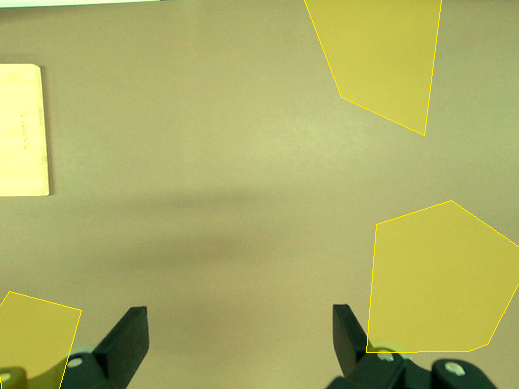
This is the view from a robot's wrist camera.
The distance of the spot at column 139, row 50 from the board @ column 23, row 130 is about 0.26m.
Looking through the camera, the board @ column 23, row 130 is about 0.57m away.
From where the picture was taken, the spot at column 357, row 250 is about 0.61m away.
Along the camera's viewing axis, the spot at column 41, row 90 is 0.58m out.
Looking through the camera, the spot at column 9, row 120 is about 0.57m away.
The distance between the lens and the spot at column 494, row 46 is 0.57m.
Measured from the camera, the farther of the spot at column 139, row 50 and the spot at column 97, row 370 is the spot at column 139, row 50.
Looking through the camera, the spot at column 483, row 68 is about 0.57m away.
